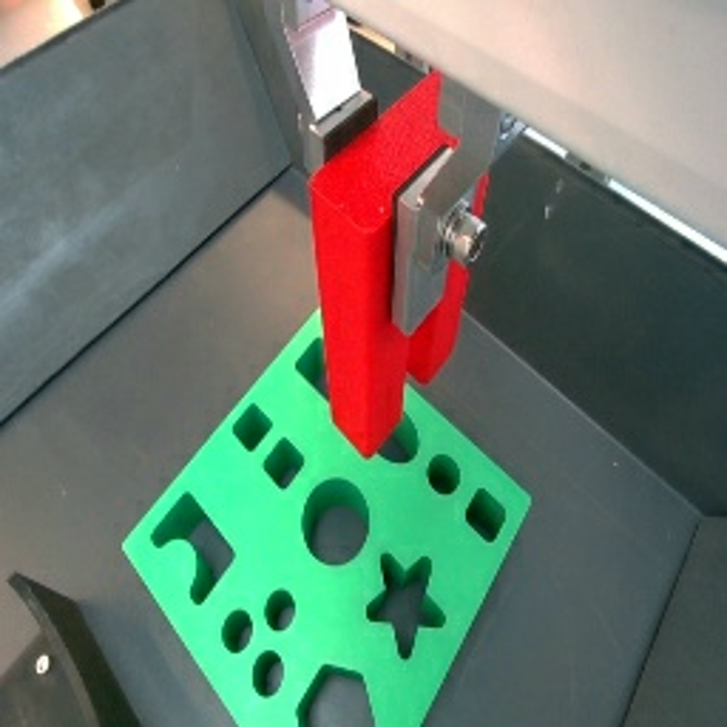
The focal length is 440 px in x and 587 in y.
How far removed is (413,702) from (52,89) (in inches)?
21.35

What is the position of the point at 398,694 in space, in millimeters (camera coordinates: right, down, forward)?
(29, 167, 295)

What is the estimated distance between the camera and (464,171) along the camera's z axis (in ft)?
0.352

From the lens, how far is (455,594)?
32.0cm

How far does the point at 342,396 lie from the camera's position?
0.567 feet

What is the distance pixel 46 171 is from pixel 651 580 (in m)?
0.639

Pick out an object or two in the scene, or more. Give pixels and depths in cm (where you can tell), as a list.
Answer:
- dark grey curved block (58, 657)
- green block (214, 469): 36.4 cm

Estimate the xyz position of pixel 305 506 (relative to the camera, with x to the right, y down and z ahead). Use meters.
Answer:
(-0.040, 0.086, 0.352)

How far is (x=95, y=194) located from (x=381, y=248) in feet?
1.544

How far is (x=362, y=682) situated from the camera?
336mm

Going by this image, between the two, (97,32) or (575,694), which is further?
(97,32)

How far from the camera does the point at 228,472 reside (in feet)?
1.192

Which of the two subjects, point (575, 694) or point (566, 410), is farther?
point (566, 410)

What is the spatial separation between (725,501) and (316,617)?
1.131ft

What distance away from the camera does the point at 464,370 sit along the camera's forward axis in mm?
456

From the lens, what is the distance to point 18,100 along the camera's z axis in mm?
437

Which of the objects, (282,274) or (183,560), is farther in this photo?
(282,274)

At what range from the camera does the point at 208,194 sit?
0.534 metres
